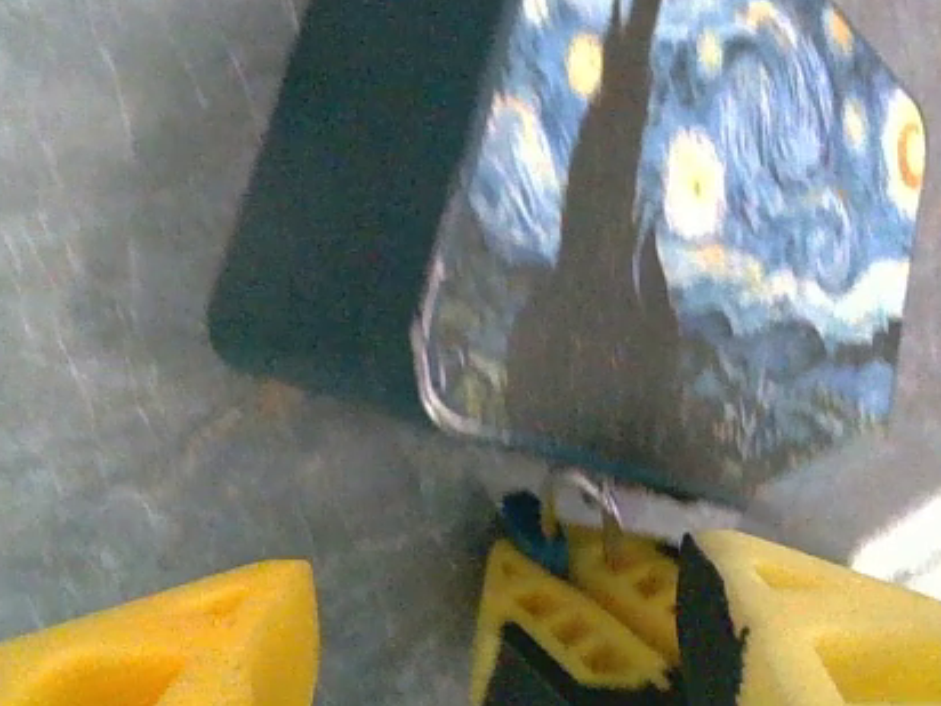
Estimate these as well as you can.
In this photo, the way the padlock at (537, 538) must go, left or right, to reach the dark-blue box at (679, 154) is right.
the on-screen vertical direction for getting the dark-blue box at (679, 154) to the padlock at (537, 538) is down
